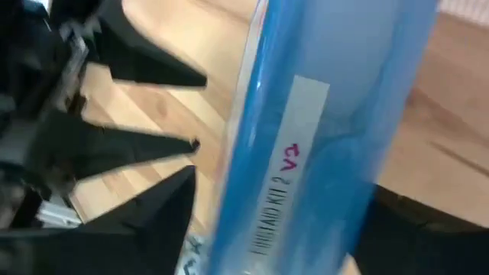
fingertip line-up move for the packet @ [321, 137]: 1 centimetre right; 3 centimetres up
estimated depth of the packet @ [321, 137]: 7 centimetres
